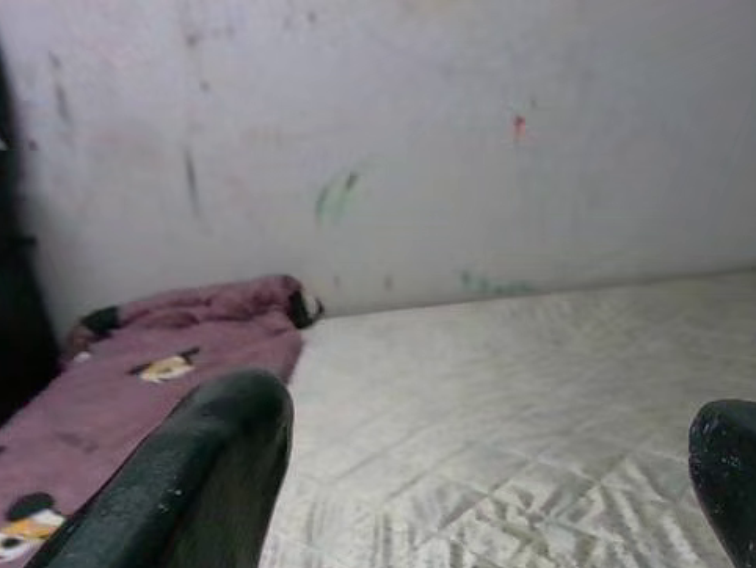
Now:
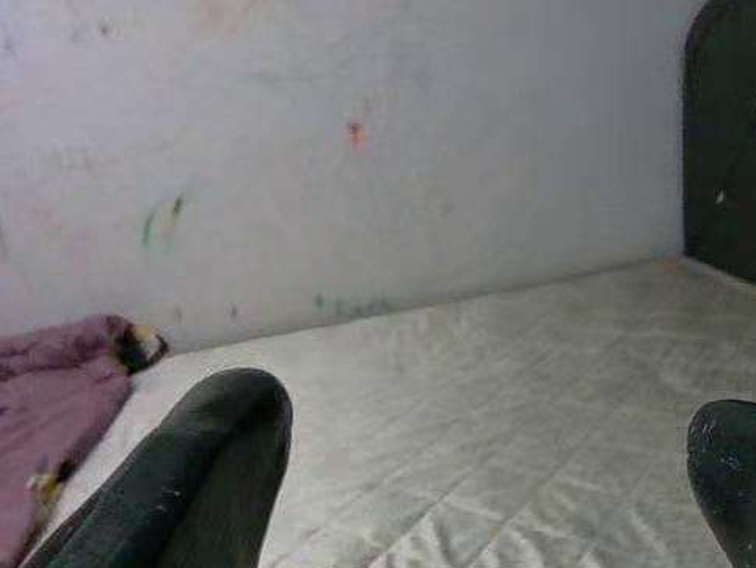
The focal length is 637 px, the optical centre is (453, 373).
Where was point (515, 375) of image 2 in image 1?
[671, 354]
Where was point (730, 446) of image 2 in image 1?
on the gripper
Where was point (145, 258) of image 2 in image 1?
[315, 227]
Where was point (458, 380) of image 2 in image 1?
[616, 355]
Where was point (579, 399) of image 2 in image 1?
[741, 377]
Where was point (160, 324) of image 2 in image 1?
[319, 288]
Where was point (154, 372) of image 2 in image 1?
[316, 330]
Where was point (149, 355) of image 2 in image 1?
[310, 315]
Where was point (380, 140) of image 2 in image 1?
[540, 133]
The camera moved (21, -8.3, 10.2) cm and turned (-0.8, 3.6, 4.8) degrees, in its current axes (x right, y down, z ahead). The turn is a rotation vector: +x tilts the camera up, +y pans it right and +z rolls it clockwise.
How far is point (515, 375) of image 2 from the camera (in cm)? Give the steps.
In image 1: (671, 354)
Lens distortion: small
Without the rotation = (671, 354) rotated by (0.8, -3.6, -4.8) degrees = (625, 329)
Shift in x = 625 - 515 = 110 px
Pixels from centre = 625 - 453 = 172 px
Depth = (focal length * move right - pixels from centre * move ahead) / shift = (637 * 21 - 172 * 10.2) / 110 = (13377 - 1754.4) / 110 = 11622.6 / 110 = 105.7 cm
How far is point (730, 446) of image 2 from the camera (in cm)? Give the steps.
In image 1: it moves with the camera, so can't triangulate
Estimated depth ≈ 9.0 cm
